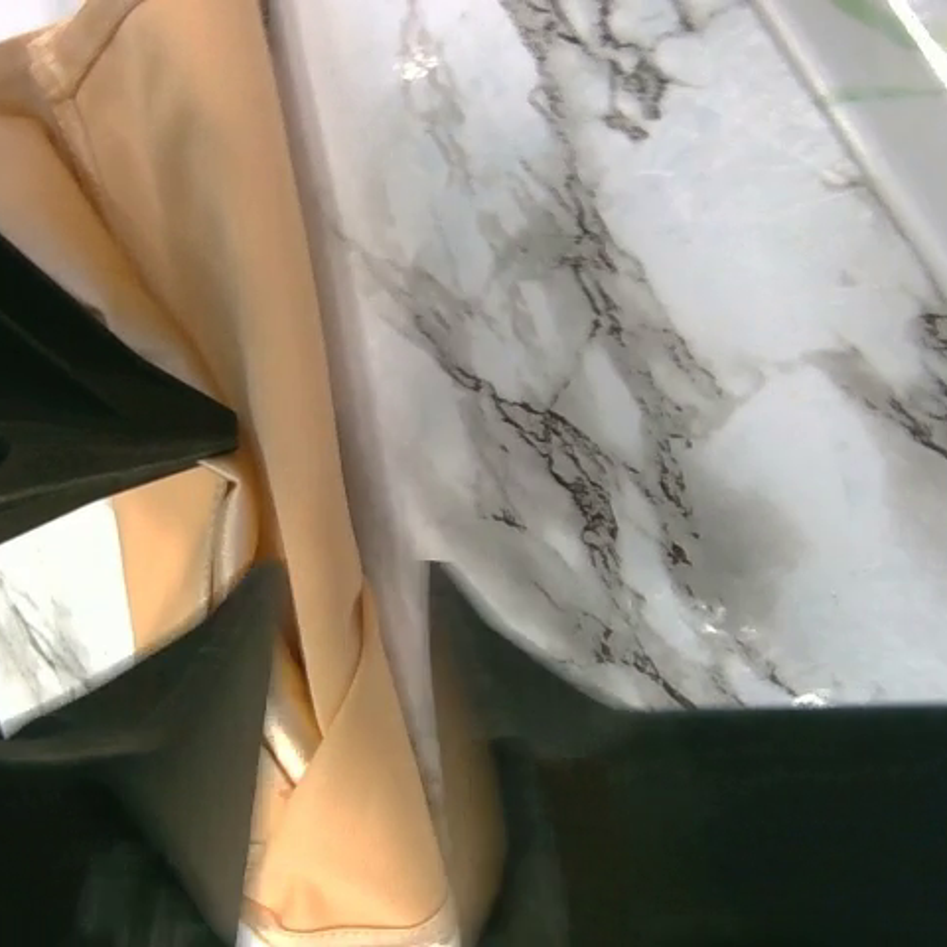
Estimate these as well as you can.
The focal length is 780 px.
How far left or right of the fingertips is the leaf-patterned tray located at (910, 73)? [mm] 80 millimeters to the right
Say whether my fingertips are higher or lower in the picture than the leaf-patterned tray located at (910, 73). lower
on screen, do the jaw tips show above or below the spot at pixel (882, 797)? above
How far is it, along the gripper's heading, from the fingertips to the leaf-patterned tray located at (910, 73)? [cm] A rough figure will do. 3 centimeters
